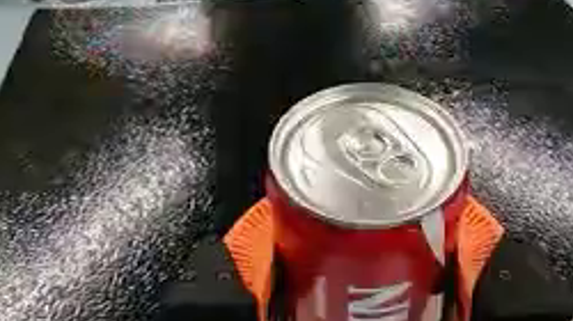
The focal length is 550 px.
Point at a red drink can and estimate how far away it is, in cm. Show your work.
Position in the image: (367, 315)
Edge pixels: (278, 240), (454, 240)
Apparent size = 454 - 278 = 176 px
Real size ≈ 5.0 cm
Depth = focal length × real size / apparent size = 550 × 5.0 / 176 = 15.6 cm
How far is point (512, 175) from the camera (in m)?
0.339
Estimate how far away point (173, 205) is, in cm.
30.7
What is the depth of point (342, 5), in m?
0.486
